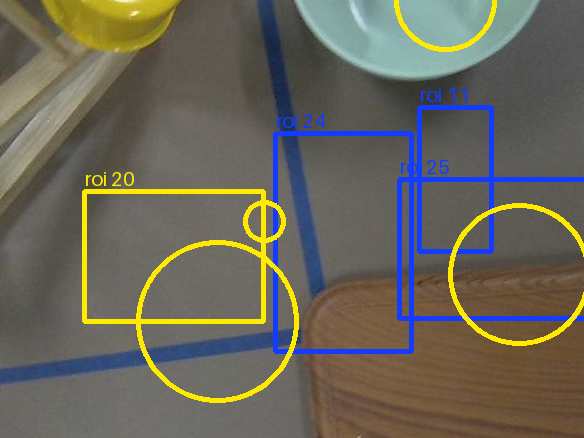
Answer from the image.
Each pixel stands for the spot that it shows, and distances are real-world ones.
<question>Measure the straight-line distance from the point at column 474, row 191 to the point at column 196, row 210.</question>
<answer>about 16.9cm</answer>
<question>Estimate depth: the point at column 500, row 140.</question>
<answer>about 34.1cm</answer>
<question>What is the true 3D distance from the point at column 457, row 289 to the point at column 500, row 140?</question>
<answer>about 9.3cm</answer>
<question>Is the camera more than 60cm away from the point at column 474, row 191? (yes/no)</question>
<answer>no</answer>
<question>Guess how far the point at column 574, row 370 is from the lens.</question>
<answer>about 31.7cm</answer>
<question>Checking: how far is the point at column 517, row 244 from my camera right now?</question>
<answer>about 33.7cm</answer>
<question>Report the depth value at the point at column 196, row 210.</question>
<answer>about 36.1cm</answer>
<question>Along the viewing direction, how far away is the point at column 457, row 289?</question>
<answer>about 32.7cm</answer>
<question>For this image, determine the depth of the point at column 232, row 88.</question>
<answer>about 36.1cm</answer>
